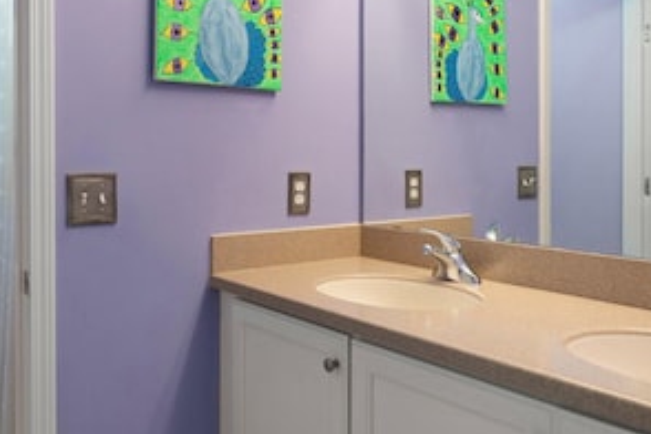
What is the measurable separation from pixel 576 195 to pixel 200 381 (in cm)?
104

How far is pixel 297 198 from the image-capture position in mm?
1863

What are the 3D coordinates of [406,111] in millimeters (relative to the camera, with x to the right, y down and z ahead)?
(232, -320, 1957)

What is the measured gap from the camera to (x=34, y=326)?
4.62 ft

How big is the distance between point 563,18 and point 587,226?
0.51 metres

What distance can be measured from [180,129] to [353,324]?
0.68m

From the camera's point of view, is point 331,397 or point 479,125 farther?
point 479,125

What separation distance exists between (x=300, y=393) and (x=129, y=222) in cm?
56

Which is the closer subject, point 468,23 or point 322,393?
point 322,393

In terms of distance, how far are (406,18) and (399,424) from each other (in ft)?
3.91

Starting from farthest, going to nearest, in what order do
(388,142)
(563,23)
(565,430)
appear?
(388,142)
(563,23)
(565,430)

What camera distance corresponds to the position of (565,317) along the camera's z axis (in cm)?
135

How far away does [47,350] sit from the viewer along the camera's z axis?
143 cm

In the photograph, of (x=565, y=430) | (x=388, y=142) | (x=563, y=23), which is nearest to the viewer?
(x=565, y=430)

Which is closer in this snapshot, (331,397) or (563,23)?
(331,397)

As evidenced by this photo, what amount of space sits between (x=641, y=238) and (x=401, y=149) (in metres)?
0.71

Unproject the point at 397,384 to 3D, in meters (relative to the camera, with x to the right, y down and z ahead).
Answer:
(0.12, 0.30, 1.24)

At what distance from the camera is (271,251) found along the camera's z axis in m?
1.80

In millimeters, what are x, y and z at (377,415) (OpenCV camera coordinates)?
(90, 373, 1284)

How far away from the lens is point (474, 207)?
1849 millimetres

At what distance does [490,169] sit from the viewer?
6.02 feet

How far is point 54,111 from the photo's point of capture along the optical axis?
1.39m

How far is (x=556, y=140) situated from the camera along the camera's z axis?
5.52 ft
